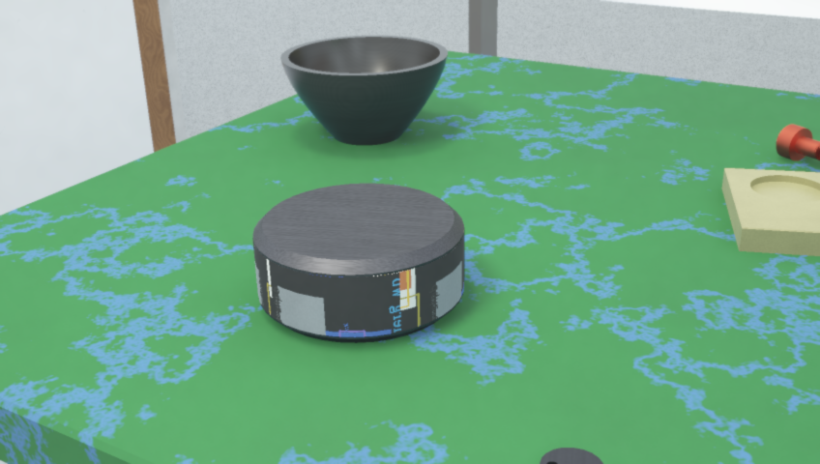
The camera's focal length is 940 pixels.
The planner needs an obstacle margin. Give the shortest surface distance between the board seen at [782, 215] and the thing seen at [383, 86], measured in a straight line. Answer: 16.9 cm.
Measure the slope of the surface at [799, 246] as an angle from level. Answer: 90 deg.
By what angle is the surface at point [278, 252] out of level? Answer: 43 deg.
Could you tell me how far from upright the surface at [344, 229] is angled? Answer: 90 deg.
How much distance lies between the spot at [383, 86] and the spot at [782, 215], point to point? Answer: 22.1 cm.
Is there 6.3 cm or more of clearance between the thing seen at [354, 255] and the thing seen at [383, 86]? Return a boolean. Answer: True
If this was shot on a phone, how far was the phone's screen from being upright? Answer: 24 deg.
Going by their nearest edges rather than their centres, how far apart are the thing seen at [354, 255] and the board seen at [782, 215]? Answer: 12.9 cm.
